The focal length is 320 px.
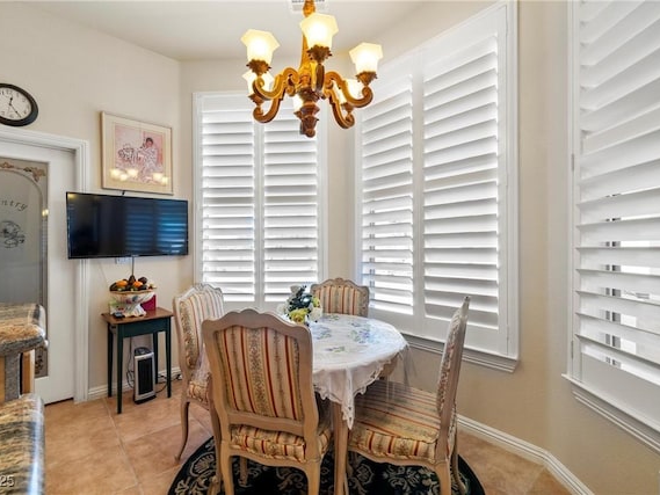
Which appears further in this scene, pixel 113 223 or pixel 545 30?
pixel 113 223

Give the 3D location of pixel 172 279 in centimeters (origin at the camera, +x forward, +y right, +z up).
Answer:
(310, -155, -32)

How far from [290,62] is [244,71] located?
1.53ft

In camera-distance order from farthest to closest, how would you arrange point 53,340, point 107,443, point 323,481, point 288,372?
point 53,340 → point 107,443 → point 323,481 → point 288,372

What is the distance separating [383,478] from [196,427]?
1.36m

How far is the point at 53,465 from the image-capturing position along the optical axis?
1869 millimetres

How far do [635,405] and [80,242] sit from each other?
11.5 ft

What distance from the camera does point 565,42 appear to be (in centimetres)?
174

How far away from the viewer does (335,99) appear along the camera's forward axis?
190 cm

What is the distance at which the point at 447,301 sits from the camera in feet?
7.64

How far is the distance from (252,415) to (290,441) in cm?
19

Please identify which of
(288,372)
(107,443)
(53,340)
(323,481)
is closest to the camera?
(288,372)

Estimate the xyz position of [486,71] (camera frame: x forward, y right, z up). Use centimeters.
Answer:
(210, 100, 113)

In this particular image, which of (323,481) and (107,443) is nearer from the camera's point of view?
(323,481)

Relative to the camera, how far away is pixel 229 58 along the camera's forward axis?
3.13 metres

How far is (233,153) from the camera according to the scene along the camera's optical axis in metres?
3.12

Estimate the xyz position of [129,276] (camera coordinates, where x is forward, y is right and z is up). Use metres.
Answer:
(2.85, -1.82, -0.26)

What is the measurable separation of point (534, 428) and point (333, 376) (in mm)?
1423

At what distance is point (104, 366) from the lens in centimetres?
275

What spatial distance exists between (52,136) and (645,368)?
3.87 meters

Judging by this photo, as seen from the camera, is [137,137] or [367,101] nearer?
[367,101]

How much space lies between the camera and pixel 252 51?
66.6 inches

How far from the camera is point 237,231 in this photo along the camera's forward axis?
314cm
